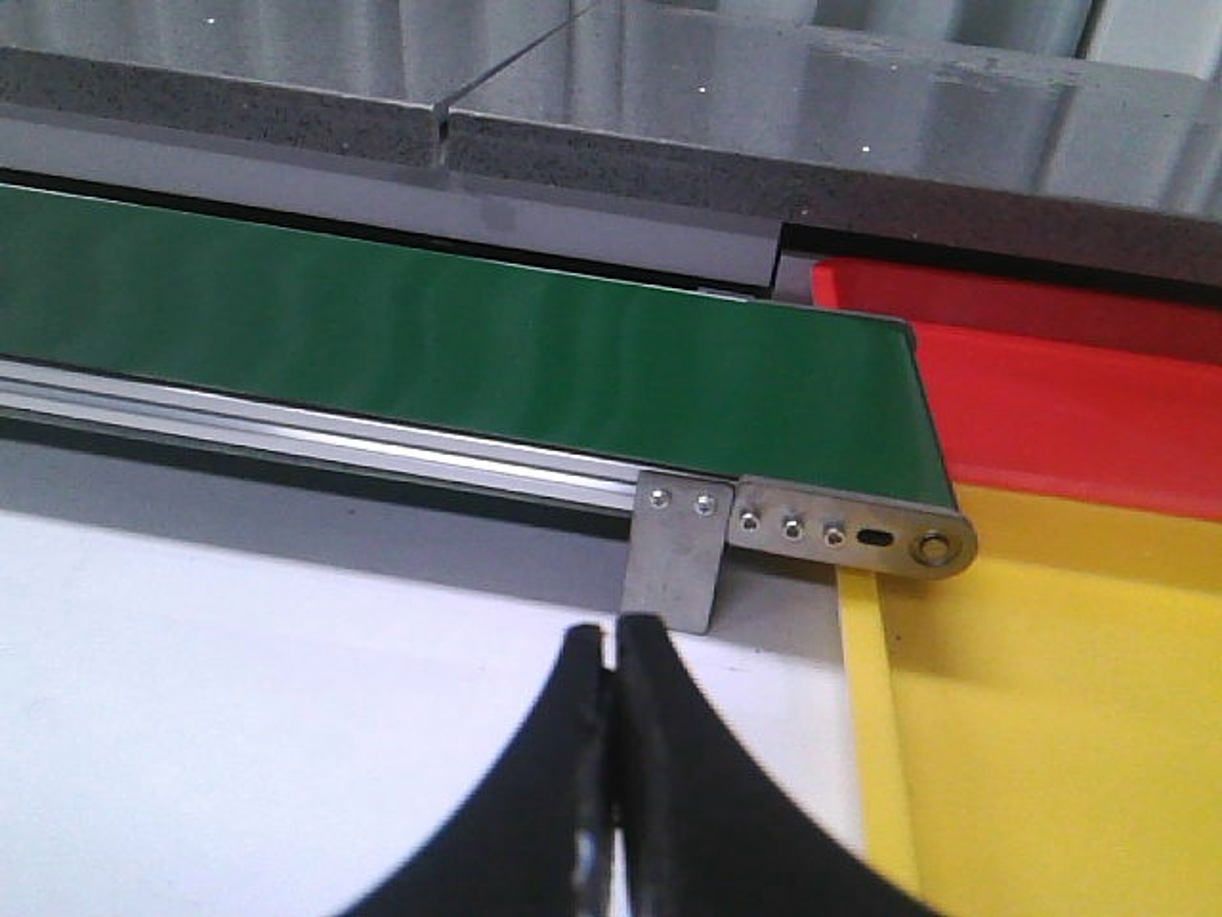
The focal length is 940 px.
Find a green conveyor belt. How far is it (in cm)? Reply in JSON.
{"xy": [316, 319], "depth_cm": 38.7}
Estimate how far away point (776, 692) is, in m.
0.331
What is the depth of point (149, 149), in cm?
64.0
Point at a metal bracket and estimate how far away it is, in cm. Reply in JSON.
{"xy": [680, 514], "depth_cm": 32.5}
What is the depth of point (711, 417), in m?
0.351
